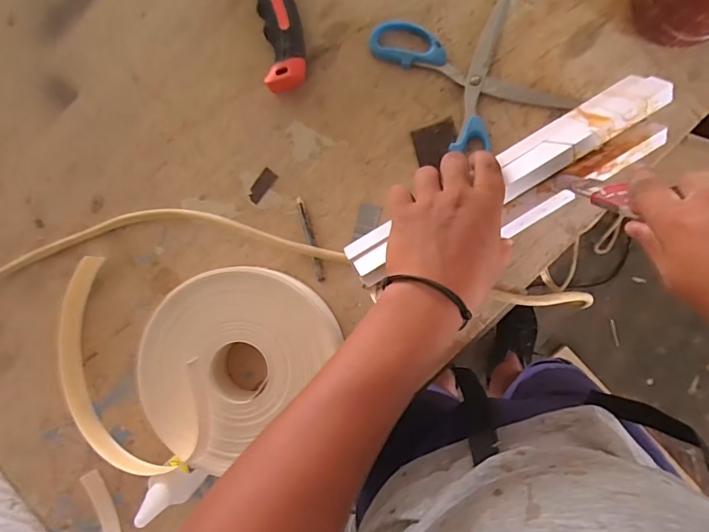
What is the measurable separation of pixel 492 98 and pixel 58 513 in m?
0.580

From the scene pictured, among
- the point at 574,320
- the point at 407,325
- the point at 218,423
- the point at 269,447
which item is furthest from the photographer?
the point at 574,320

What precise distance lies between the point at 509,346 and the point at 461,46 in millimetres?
875

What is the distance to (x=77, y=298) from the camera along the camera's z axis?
1.450 ft

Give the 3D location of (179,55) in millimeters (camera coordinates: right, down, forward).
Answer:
(-176, -210, 458)

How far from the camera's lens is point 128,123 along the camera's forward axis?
463 mm

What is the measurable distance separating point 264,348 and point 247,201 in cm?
14.2

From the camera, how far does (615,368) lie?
1230 mm

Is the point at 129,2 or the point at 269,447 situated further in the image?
the point at 129,2

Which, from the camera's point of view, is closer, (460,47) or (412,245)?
(412,245)

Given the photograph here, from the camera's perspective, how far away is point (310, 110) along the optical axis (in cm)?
44.5

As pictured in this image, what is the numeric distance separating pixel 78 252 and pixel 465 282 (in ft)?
1.257

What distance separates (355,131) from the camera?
1.440 ft

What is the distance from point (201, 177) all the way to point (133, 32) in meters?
0.166

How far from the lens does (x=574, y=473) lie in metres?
0.311

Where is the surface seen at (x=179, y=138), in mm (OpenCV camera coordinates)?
(-175, -127, 458)

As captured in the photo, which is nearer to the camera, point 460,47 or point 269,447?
point 269,447

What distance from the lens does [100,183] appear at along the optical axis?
0.460m

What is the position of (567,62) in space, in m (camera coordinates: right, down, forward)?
(0.191, -0.183, 0.424)

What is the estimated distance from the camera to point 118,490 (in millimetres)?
452

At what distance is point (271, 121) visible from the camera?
44.7cm

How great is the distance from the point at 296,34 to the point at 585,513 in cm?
43.2

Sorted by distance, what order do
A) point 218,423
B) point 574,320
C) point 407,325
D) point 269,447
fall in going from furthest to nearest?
point 574,320 → point 218,423 → point 407,325 → point 269,447
